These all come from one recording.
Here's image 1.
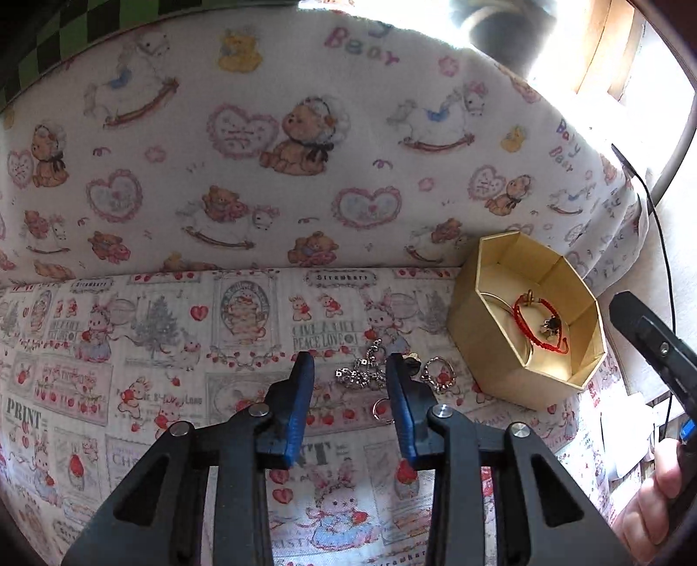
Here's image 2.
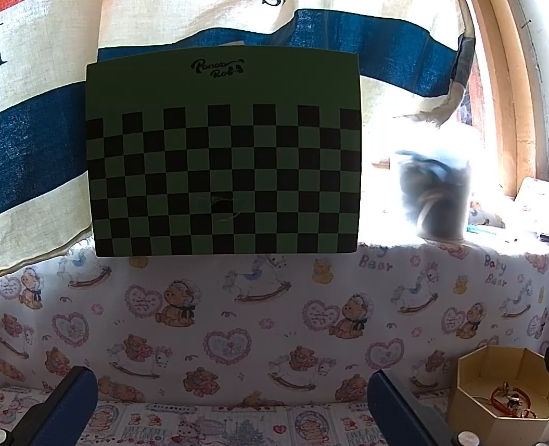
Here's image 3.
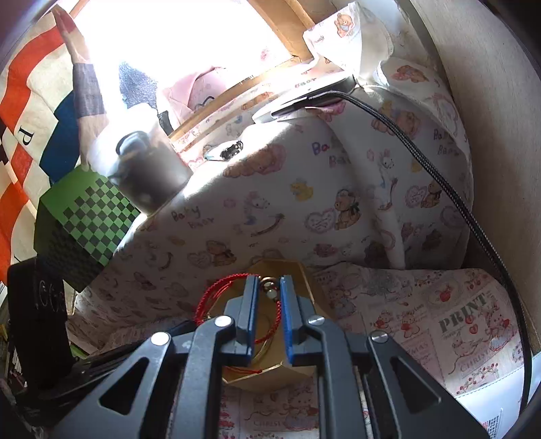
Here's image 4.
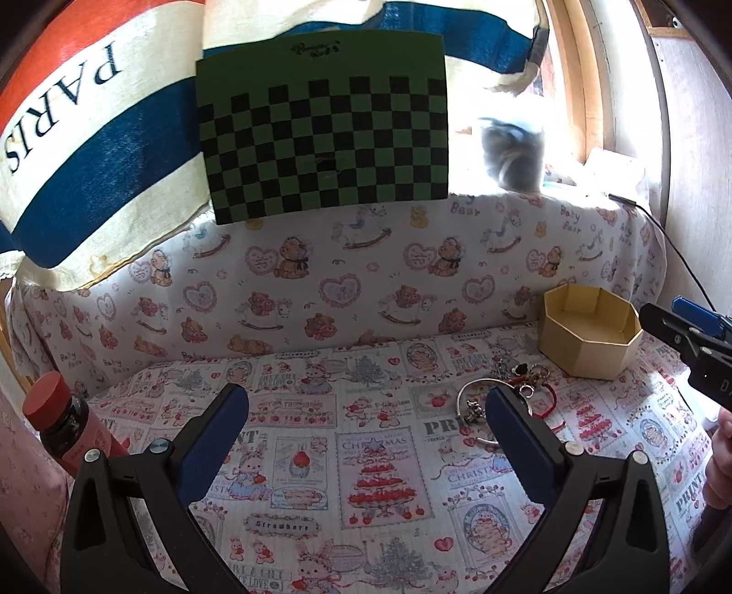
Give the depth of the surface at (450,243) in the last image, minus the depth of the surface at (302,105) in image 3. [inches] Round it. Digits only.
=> 4
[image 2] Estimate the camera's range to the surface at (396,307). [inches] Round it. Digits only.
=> 9
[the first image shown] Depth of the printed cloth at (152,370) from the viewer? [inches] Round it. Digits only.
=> 4
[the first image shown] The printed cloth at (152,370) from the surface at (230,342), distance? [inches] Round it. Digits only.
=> 2
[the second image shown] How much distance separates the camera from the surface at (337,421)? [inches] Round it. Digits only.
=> 9
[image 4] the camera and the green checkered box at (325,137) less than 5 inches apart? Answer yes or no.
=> No.
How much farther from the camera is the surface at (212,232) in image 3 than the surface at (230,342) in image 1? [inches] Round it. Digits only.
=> 2
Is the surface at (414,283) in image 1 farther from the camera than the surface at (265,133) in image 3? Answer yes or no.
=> Yes.
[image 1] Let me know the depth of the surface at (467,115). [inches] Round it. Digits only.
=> 4
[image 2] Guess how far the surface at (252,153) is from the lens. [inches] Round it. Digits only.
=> 7
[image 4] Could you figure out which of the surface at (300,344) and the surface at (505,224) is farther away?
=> surface at (300,344)
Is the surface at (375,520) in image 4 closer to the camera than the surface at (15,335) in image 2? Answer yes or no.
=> Yes.
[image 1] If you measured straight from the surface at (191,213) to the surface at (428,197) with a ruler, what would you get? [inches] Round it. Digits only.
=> 5
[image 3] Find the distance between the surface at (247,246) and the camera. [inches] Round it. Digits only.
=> 8
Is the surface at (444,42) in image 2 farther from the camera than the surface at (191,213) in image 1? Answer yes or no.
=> Yes.
